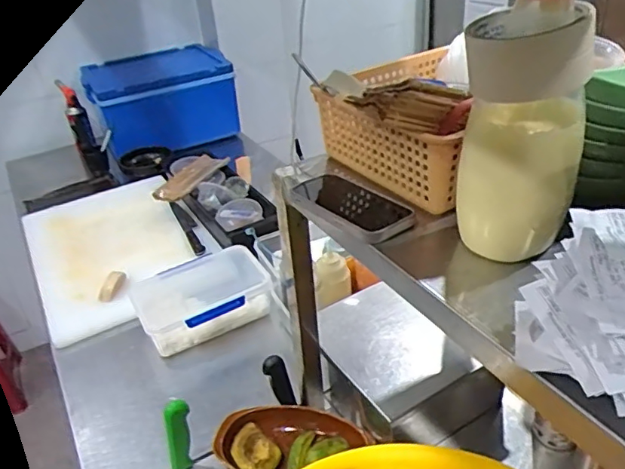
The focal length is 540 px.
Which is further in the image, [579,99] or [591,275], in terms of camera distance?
[579,99]

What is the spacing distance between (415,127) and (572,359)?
0.245 m

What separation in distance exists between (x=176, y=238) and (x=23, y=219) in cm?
46.1

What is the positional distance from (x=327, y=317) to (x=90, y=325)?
1.670 ft

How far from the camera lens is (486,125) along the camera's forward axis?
43.4 cm

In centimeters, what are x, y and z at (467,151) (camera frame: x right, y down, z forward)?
(12.9, -6.9, 45.4)

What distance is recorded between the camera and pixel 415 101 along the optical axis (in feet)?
1.570

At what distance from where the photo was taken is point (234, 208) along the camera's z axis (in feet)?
4.158

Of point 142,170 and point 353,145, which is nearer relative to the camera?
point 353,145

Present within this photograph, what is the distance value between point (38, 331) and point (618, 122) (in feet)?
6.980

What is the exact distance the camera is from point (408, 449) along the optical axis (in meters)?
0.663

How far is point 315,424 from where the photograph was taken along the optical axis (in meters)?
0.822

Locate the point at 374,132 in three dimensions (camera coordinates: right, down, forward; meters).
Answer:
(0.065, -0.107, 0.570)

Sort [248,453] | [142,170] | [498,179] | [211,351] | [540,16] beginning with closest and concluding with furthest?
[540,16] < [498,179] < [248,453] < [211,351] < [142,170]

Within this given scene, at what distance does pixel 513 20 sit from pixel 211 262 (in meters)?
0.813

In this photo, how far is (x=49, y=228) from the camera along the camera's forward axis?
136.1cm

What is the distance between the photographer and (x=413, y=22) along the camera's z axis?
2.333 meters

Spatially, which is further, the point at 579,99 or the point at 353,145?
the point at 353,145

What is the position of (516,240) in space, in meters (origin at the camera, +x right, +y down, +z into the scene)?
(0.180, 0.006, 0.480)

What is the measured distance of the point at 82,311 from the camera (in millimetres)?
1094

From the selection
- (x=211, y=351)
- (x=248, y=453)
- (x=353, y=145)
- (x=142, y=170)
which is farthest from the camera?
(x=142, y=170)

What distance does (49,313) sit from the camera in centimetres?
110.3

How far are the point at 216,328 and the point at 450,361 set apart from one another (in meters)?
0.459
